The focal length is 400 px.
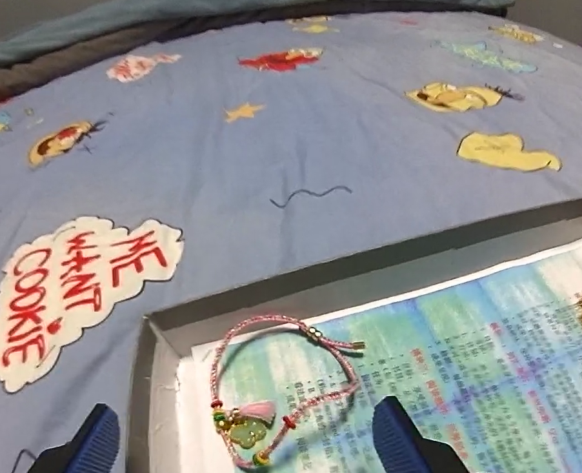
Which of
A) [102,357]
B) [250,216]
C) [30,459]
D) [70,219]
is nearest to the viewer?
[30,459]

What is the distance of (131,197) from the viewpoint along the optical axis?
0.313m

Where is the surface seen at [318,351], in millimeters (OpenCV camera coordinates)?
(14, 54, 182)

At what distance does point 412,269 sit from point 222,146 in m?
0.231

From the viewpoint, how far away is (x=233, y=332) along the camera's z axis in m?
0.182

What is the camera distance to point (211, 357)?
7.26 inches

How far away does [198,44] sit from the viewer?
751mm

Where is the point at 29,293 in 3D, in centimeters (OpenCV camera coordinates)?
(-18.2, 3.4, 23.3)

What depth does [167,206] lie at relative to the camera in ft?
0.963

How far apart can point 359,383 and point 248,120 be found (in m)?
0.307

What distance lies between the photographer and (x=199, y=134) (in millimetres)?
391

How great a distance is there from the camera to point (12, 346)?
0.650 ft

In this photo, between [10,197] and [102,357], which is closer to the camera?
[102,357]

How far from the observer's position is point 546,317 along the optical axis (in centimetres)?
17.7

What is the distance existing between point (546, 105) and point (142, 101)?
527 millimetres

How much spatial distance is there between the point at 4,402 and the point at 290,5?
3.237 ft

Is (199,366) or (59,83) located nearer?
(199,366)

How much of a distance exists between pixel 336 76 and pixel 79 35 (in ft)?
2.239

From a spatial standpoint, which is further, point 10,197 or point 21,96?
point 21,96

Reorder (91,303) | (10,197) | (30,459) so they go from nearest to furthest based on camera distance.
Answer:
(30,459) → (91,303) → (10,197)

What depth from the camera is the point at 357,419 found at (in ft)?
0.503

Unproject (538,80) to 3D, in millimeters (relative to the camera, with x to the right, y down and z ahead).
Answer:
(362, -242, 469)

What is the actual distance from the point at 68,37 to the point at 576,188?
1.008 meters
